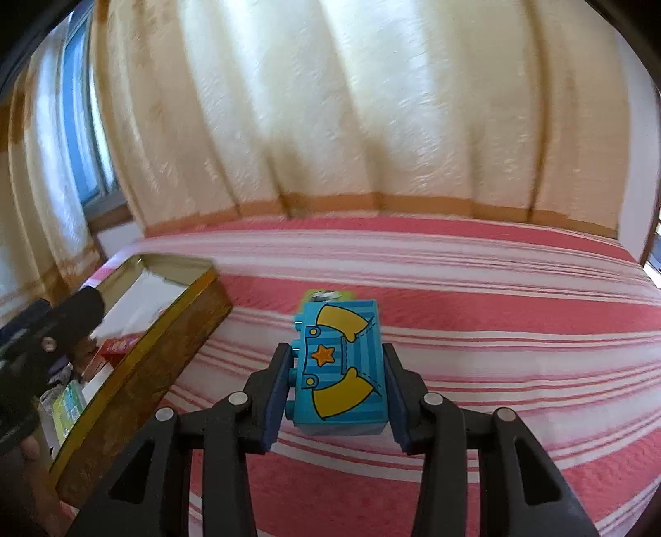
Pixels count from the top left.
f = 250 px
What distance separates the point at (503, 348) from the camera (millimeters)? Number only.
162

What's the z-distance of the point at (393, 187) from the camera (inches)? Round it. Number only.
14

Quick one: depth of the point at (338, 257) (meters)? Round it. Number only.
0.30

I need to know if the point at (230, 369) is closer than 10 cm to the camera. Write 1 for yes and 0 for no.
0

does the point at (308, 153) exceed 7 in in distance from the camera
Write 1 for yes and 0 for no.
1

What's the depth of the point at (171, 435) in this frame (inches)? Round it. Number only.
2

